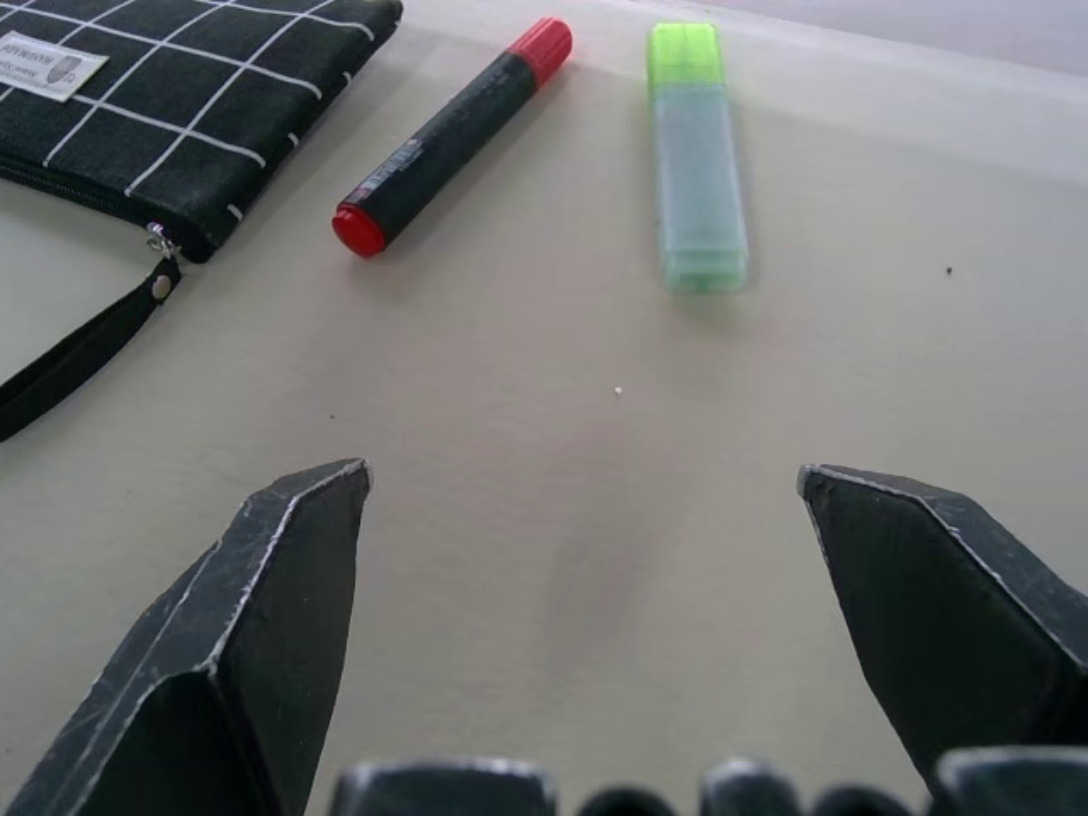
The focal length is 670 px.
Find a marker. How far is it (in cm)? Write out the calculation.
Location: (451, 135)
Opposite edges: (436, 115), (475, 155)
Size in pixels = sqrt((475 - 436)^2 + (155 - 115)^2) = 56 px
Physical size ≈ 1.9 cm
Distance = focal length * physical size / size in pixels = 670 * 1.9 / 56 = 22.7 cm
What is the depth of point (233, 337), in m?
0.200
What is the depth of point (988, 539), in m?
0.069
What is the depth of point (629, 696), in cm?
14.5
